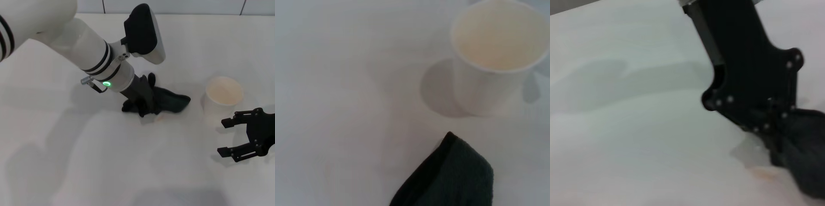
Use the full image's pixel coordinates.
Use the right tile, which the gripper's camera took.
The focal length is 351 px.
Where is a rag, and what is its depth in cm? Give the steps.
Position in the image: (814, 162)
Edges: (804, 109), (804, 192)
Size in pixels = 192 - 109 = 83 px
True size ~ 6.6 cm
Depth = focal length * true size / size in pixels = 351 * 6.6 / 83 = 27.9 cm
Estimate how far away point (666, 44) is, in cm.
53.5
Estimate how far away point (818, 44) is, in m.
0.461
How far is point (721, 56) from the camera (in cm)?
27.0
